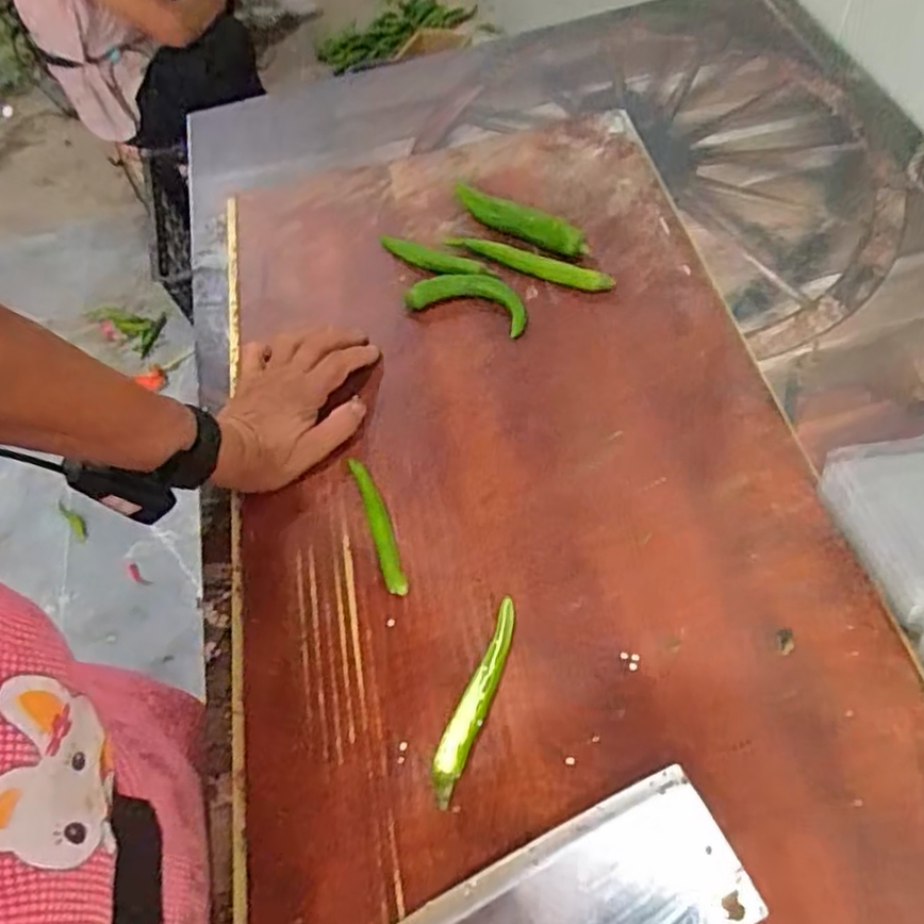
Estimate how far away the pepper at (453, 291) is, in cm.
59.7
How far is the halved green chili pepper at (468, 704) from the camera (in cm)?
42.4
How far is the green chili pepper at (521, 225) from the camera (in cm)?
62.3
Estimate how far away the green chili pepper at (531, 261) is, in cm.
60.9
